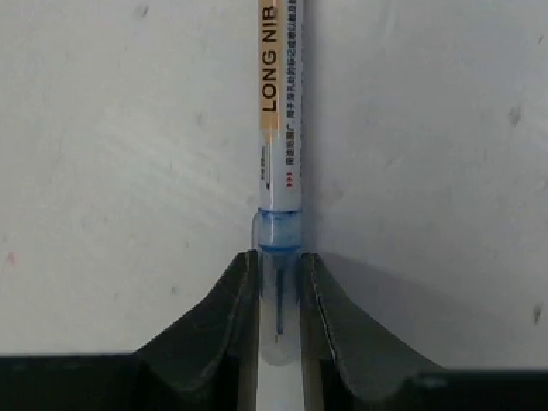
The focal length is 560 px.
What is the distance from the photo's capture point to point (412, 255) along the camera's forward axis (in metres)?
0.14

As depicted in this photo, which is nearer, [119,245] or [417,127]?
[417,127]

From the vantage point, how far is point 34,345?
188mm

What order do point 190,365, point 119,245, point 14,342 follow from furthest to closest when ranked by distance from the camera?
point 14,342
point 119,245
point 190,365

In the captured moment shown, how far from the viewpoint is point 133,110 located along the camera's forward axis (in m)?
0.16

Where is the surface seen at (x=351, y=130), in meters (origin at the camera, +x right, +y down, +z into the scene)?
(0.020, -0.020, 0.142)

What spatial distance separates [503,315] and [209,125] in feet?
0.30

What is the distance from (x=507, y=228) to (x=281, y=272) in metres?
0.06

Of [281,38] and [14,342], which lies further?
[14,342]

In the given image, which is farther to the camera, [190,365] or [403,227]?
[403,227]

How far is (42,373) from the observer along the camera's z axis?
0.113ft

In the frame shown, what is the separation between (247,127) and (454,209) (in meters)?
0.06

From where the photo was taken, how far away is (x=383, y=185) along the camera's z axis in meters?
0.14

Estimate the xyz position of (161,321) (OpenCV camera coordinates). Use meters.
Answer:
(-0.034, 0.035, 0.171)

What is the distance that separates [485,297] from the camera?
5.52 inches

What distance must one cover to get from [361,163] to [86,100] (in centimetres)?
8.4

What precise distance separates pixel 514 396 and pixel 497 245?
11.2 cm

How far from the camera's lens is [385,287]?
0.485 feet

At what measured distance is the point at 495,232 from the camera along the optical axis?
136 mm

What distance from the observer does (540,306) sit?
137 mm

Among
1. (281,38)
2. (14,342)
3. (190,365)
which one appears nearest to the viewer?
(190,365)

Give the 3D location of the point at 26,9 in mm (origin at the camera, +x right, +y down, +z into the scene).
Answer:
(-75, -59, 165)

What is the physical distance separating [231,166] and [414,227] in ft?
0.17
